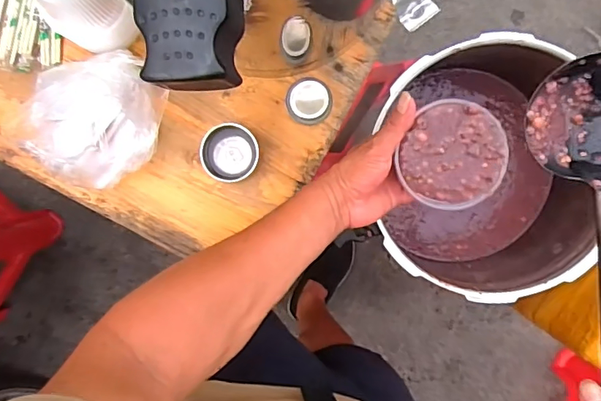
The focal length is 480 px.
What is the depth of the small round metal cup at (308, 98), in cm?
60.9
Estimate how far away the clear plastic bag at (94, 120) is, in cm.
58.8
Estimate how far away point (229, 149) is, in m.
0.59
